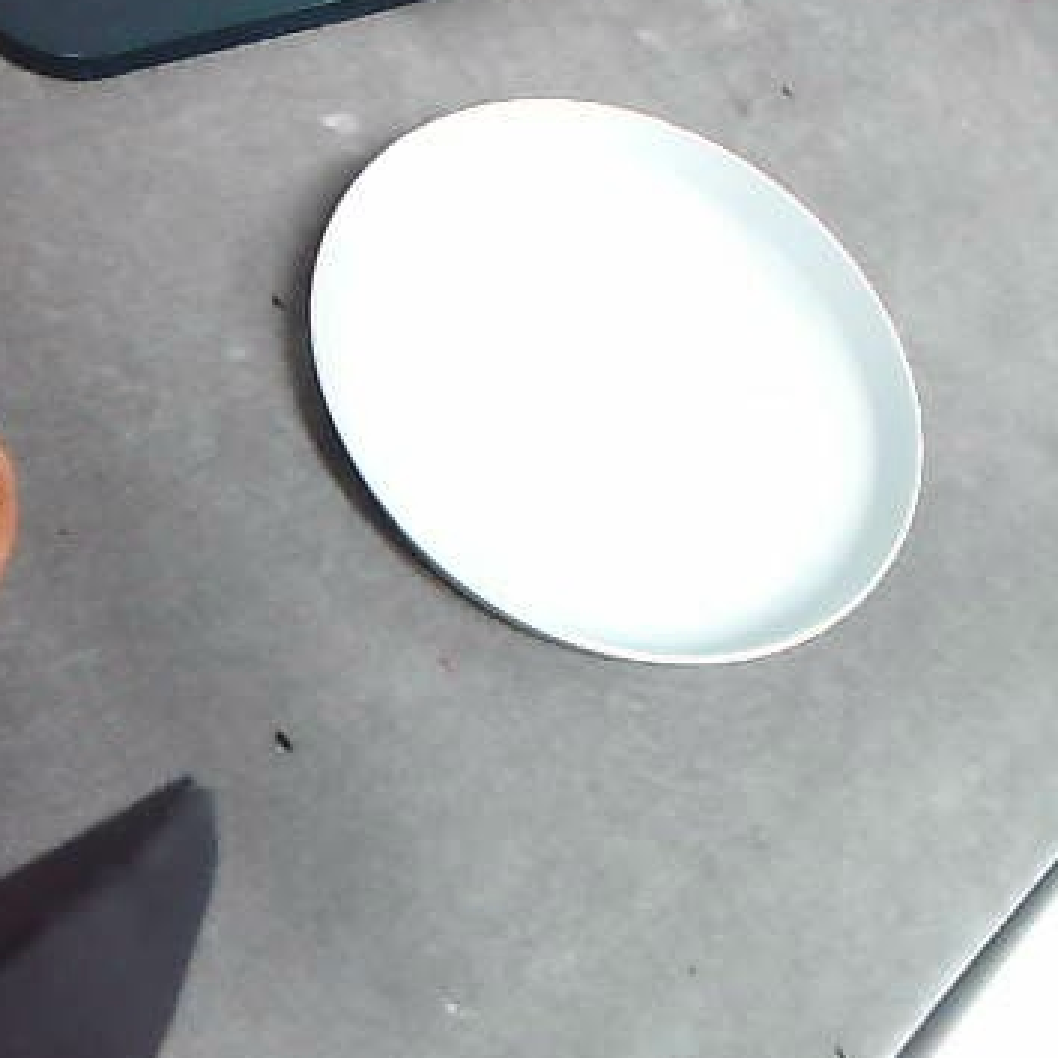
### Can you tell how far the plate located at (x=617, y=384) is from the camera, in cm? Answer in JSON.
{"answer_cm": 40.4}

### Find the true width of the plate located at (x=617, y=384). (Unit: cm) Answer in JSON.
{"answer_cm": 18.7}

